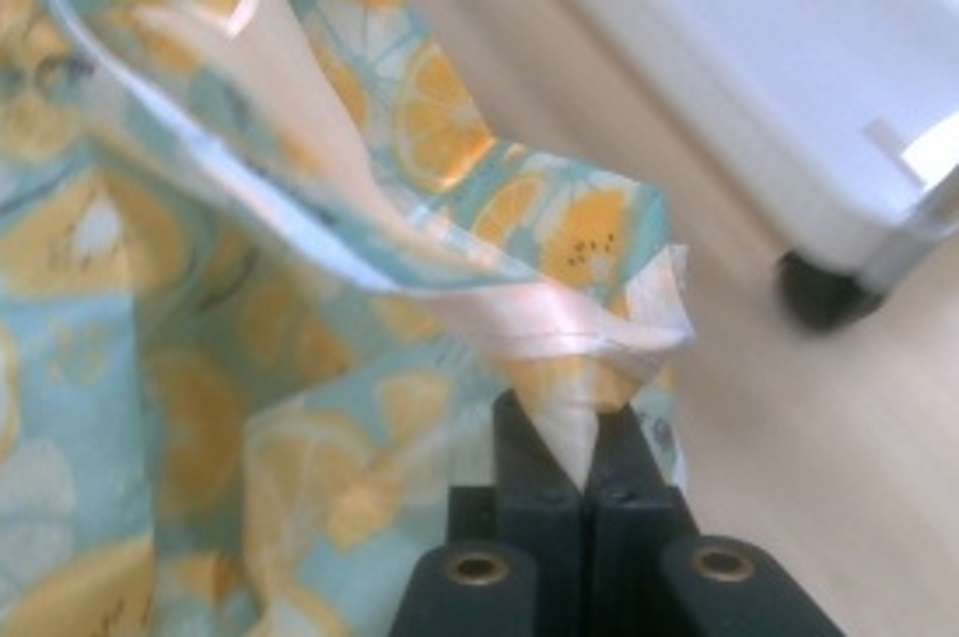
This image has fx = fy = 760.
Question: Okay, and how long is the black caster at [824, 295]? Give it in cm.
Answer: My estimate is 3.4 centimeters.

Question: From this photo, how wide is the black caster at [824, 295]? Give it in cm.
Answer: The black caster at [824, 295]: about 2.2 centimeters.

